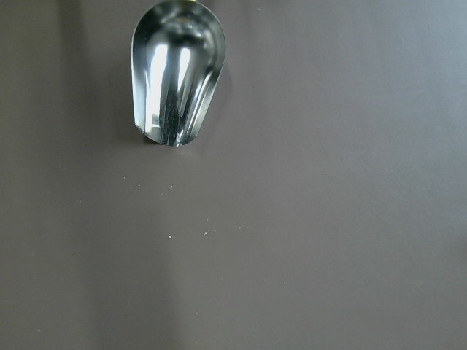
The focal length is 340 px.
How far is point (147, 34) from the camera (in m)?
0.347
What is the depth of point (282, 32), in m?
0.388
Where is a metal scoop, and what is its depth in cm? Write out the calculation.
Location: (176, 73)
Edges: (131, 73), (220, 73)
Apparent span = 220 - 131 = 89 px
Actual span: about 9.2 cm
Depth = focal length * actual span / apparent span = 340 * 9.2 / 89 = 35.1 cm
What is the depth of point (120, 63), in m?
0.381
